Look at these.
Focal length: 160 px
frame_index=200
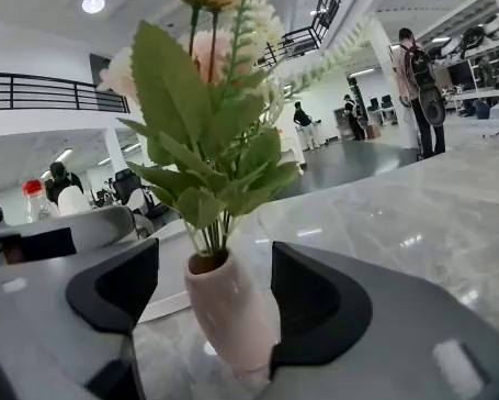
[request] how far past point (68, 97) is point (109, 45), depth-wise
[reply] ~0.64 meters
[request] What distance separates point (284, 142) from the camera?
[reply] ~3.04 meters
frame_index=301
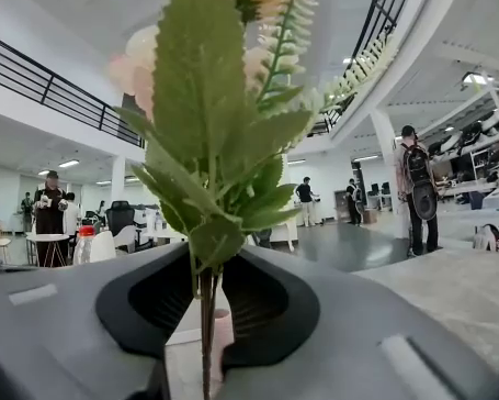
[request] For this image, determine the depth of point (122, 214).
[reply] ~2.39 meters
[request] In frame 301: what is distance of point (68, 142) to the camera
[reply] ~2.14 meters
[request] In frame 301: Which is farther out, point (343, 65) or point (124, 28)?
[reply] Point (343, 65)
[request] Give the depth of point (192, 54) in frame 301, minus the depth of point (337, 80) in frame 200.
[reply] -4.46 meters
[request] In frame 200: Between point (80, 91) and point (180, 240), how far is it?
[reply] ~4.76 meters
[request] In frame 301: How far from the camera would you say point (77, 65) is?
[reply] ~2.11 meters
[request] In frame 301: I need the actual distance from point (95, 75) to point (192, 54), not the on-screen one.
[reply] ~5.89 meters
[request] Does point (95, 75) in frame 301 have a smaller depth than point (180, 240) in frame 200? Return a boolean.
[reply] False
